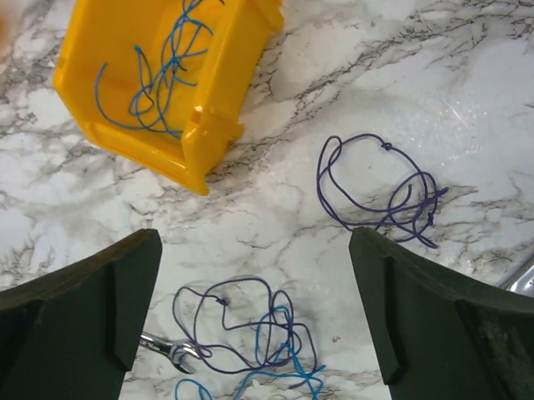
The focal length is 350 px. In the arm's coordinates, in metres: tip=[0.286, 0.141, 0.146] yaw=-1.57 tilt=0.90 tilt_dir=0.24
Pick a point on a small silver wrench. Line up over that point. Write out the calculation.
Small silver wrench: at (173, 349)
Going straight down, the gripper lands at: (310, 213)
Error right in the picture ≈ -0.126 m
Error up in the picture ≈ -0.126 m
Picture right, in the arm's axes = (cos(yaw), sin(yaw)) = (cos(-1.57), sin(-1.57)) = (0.001, -1.000)
Picture up, in the arm's axes = (-sin(yaw), cos(yaw)) = (1.000, 0.001)
Move = error right × picture right + error up × picture up = -0.126 × (0.001, -1.000) + (-0.126) × (1.000, 0.001) = (-0.126, 0.126) m
Target = tip + move = (0.286, 0.141) + (-0.126, 0.126) = (0.160, 0.267) m
Length of the move = √((-0.126)² + 0.126²) = 0.178 m
Lined up already (within 0.02 m)? 0.178 ≥ 0.02, so no
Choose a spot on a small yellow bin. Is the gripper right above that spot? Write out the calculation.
Small yellow bin: at (120, 13)
Going straight down, the gripper lands at: (310, 213)
Error right in the picture ≈ -0.126 m
Error up in the picture ≈ 0.150 m
Picture right, in the arm's axes = (cos(yaw), sin(yaw)) = (cos(-1.57), sin(-1.57)) = (0.001, -1.000)
Picture up, in the arm's axes = (-sin(yaw), cos(yaw)) = (1.000, 0.001)
Move = error right × picture right + error up × picture up = -0.126 × (0.001, -1.000) + 0.150 × (1.000, 0.001) = (0.150, 0.126) m
Target = tip + move = (0.286, 0.141) + (0.150, 0.126) = (0.436, 0.267) m
Length of the move = √(0.150² + 0.126²) = 0.196 m
Lined up (within 0.02 m)? 0.196 ≥ 0.02, so no
